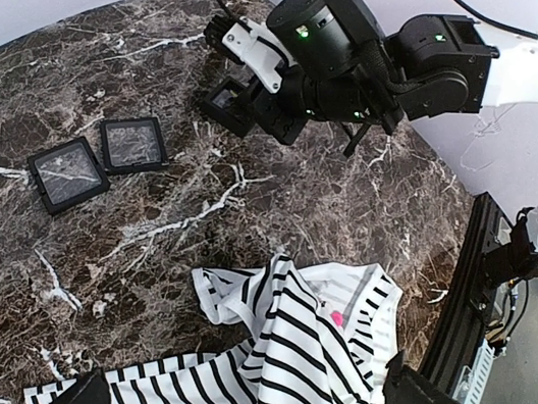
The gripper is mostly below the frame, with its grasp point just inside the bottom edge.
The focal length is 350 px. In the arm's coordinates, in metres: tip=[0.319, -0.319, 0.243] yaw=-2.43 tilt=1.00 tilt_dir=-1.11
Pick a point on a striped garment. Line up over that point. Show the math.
Striped garment: pixel (298, 390)
Going straight down, the gripper lands at: (155, 393)
Error right in the image ≈ 0.109 m
Error up in the image ≈ 0.002 m
Image right, in the arm's axes = (cos(yaw), sin(yaw)) = (cos(-2.43), sin(-2.43)) = (-0.757, -0.653)
Image up, in the arm's axes = (-sin(yaw), cos(yaw)) = (0.653, -0.757)
Move = error right × image right + error up × image up = 0.109 × (-0.757, -0.653) + 0.002 × (0.653, -0.757) = (-0.081, -0.073) m
Goal = tip + move = (0.319, -0.319) + (-0.081, -0.073) = (0.238, -0.392) m
Length of the move = √((-0.081)² + (-0.073)²) = 0.109 m
Lined up already (within 0.02 m)? 0.109 ≥ 0.02, so no
